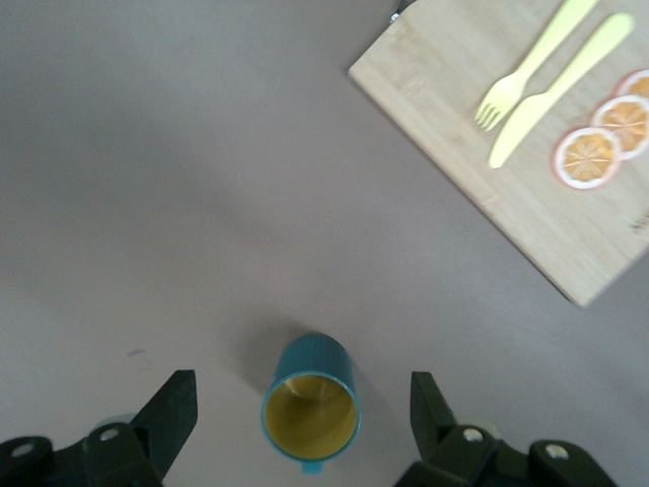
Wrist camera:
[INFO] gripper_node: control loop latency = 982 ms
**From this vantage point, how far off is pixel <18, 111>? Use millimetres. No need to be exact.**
Roughly 388 millimeters.

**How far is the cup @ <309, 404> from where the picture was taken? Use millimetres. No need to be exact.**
Roughly 409 millimeters from the viewpoint.

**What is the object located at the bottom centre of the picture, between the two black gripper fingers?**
It is a cup that is blue on the outside and yellow on the inside.

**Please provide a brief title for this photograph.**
Tabletop Scene from a Gripper Camera

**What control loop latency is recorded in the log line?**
The recorded control loop latency is 982 ms.

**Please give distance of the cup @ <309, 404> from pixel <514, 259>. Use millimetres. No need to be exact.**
Roughly 260 millimeters.

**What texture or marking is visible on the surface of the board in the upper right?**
The board displays a light wood-grain pattern.

